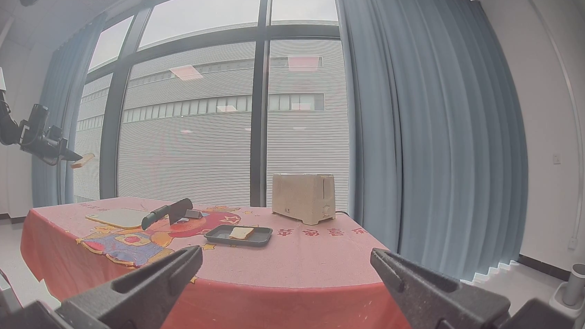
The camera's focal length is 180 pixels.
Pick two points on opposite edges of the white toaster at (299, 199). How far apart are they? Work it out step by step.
Actual size ~ 23.7 cm
Endpoints: (272, 199), (335, 199)
Size in pixels = 335 - 272 = 63 px
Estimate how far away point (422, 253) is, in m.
0.920
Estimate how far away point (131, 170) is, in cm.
131.2
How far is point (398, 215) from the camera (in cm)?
87.4
